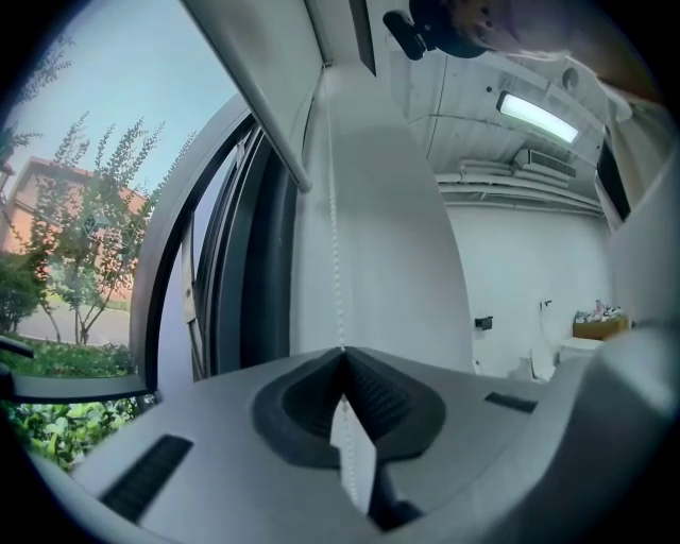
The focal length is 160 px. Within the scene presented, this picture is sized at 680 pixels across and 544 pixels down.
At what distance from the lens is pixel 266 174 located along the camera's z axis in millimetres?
229

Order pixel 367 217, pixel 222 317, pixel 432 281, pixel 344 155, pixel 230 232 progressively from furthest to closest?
1. pixel 344 155
2. pixel 367 217
3. pixel 432 281
4. pixel 230 232
5. pixel 222 317

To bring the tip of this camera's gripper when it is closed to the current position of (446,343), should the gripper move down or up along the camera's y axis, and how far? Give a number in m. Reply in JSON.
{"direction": "down", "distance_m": 0.033}

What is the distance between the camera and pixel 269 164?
0.768ft

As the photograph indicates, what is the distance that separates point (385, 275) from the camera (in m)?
0.195

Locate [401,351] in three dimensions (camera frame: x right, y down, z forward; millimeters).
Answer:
(70, 94, 169)

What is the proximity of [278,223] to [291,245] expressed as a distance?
37 millimetres

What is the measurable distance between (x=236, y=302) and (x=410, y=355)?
0.207 meters

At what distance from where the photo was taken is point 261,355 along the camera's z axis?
0.162 m

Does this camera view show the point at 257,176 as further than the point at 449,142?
No

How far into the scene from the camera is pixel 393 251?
0.657 feet

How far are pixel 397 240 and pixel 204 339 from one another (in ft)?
0.840

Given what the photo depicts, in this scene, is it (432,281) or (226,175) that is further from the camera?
(226,175)

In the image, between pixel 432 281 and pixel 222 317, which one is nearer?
pixel 222 317

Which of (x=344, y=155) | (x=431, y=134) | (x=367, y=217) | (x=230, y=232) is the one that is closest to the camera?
(x=230, y=232)

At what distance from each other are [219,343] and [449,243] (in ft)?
0.951

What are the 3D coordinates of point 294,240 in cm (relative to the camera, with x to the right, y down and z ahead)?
(-7.0, -4.5, 23.5)

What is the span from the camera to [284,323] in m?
0.190

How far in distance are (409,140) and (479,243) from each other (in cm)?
211.3

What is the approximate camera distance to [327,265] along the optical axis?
0.215m

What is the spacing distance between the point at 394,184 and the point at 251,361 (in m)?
0.314

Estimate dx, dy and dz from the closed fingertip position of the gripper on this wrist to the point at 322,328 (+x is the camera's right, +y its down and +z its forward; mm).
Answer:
(-31, 21, 85)

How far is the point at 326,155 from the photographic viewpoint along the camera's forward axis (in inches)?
10.70

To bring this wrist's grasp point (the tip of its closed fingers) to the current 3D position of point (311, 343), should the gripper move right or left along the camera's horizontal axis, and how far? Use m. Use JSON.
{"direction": "left", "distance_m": 0.045}

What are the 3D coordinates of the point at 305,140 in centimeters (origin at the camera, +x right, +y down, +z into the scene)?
(-8.0, -29.3, 29.9)

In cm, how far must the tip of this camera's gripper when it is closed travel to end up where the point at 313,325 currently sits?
10.0

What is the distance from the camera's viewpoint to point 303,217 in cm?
24.3
